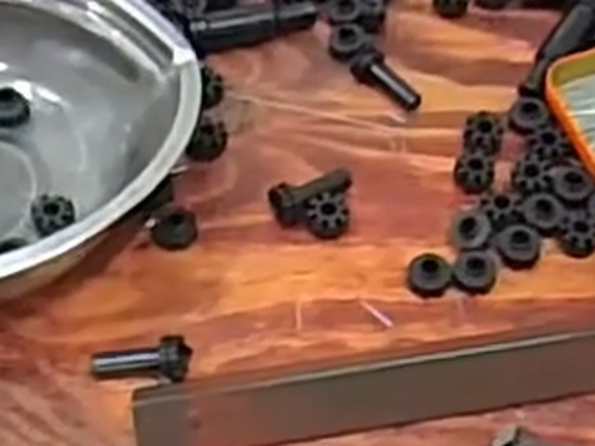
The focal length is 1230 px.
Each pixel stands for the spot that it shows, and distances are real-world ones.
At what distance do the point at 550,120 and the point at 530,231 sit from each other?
0.066 meters

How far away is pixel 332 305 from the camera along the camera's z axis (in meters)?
0.538

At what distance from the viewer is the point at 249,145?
0.590 metres

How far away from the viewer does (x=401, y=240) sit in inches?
21.96

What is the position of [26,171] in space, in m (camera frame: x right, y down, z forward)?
(-0.128, -0.025, 0.588)

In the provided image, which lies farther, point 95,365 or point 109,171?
point 109,171

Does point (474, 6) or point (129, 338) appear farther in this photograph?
point (474, 6)

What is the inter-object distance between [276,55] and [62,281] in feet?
0.533

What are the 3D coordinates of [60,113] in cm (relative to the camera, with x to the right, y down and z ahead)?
(-11.4, -5.3, 60.0)

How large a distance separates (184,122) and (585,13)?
222 mm

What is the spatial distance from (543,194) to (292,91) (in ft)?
0.450

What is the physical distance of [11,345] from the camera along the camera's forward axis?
1.762ft

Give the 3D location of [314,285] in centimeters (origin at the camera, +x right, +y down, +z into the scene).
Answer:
(0.8, 2.7, 54.3)

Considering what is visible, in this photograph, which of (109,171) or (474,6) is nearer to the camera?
(109,171)

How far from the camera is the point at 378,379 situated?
0.504 m

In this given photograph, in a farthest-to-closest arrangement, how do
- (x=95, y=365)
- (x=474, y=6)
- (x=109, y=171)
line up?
(x=474, y=6) → (x=109, y=171) → (x=95, y=365)

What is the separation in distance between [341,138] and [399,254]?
71 mm

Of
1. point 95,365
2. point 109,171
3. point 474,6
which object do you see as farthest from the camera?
point 474,6

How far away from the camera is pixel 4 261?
48.2cm

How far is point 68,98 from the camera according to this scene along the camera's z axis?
1.977ft

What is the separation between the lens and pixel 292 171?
581 mm

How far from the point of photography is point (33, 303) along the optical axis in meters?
0.550

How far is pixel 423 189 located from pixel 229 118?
10.2 cm
